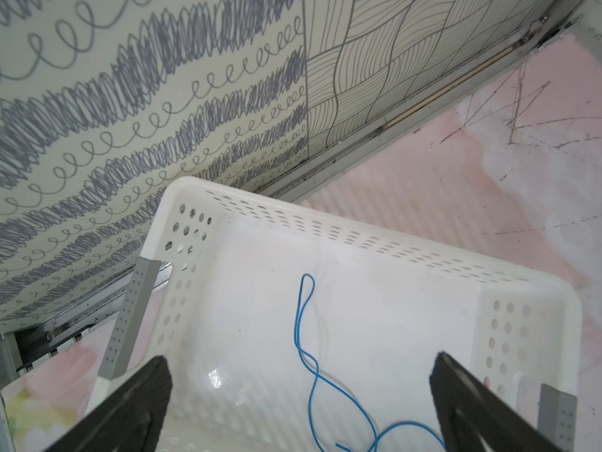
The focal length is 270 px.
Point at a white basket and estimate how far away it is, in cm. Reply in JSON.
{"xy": [410, 297], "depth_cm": 24.8}
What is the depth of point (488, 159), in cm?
27.2
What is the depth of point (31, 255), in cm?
20.1
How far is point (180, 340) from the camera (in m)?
0.253
